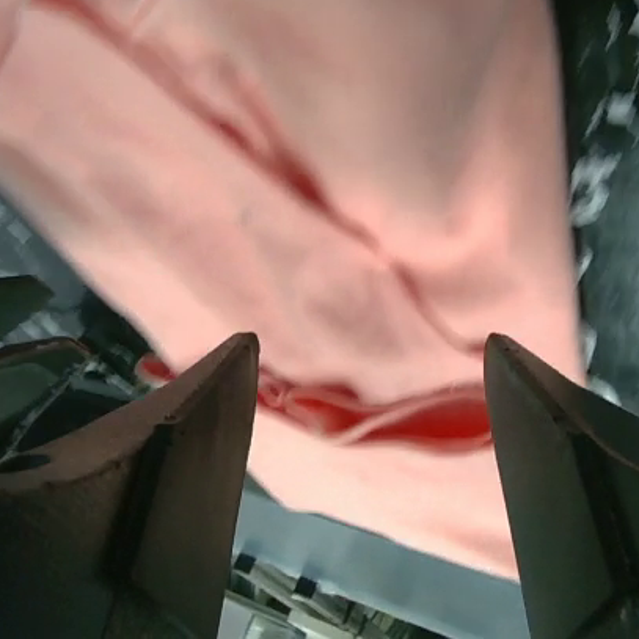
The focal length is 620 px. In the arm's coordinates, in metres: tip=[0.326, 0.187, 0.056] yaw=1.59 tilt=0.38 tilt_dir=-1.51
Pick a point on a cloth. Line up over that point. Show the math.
Cloth: pixel (270, 105)
Where the gripper would land: (424, 230)
Gap right in the image: about -0.041 m
Gap up in the image: about 0.034 m
Image right, in the arm's axes = (cos(yaw), sin(yaw)) = (cos(1.59), sin(1.59)) = (-0.019, 1.000)
Image up, in the arm's axes = (-sin(yaw), cos(yaw)) = (-1.000, -0.019)
Move = gap right * image right + gap up * image up = -0.041 * (-0.019, 1.000) + 0.034 * (-1.000, -0.019) = (-0.033, -0.042) m
Goal = tip + move = (0.326, 0.187) + (-0.033, -0.042) = (0.293, 0.145) m
Distance to move = sqrt((-0.033)^2 + (-0.042)^2) = 0.053 m
Lined up to begin with (within 0.02 m)? 0.053 >= 0.02, so no
